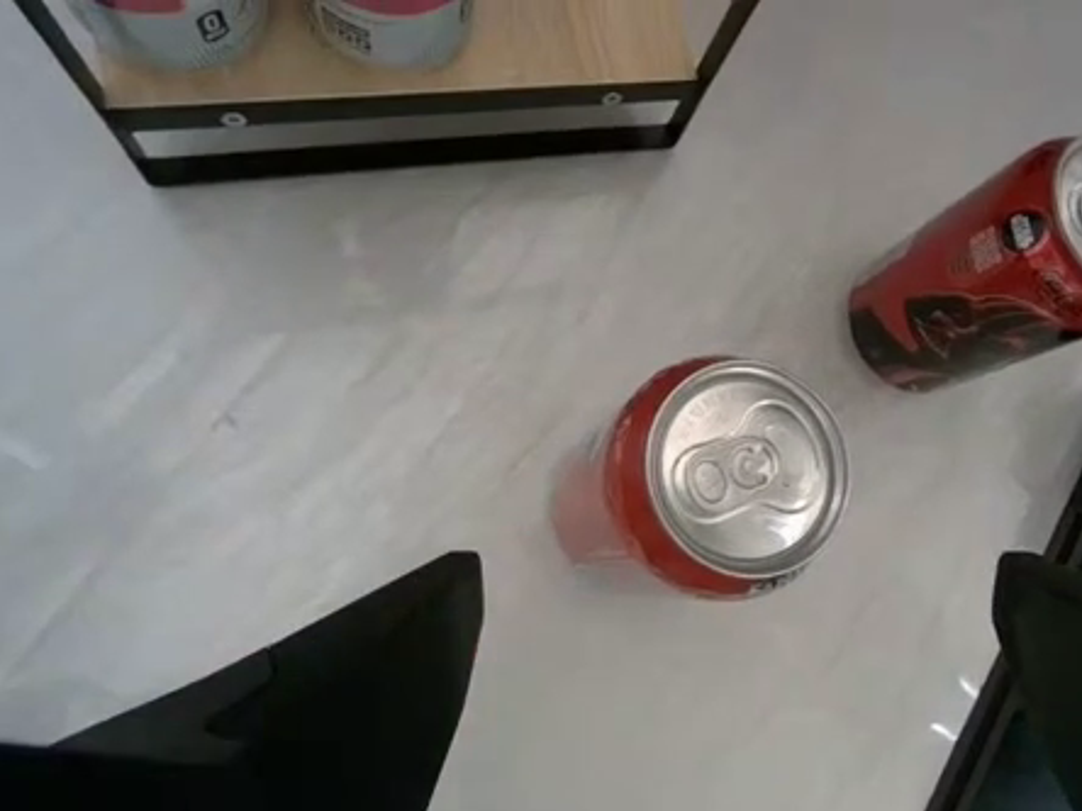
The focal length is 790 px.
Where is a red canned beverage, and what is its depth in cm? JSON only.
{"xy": [1051, 254], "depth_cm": 23.7}
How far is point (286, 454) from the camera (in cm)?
27.7
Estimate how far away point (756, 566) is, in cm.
18.9
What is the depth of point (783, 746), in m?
0.31
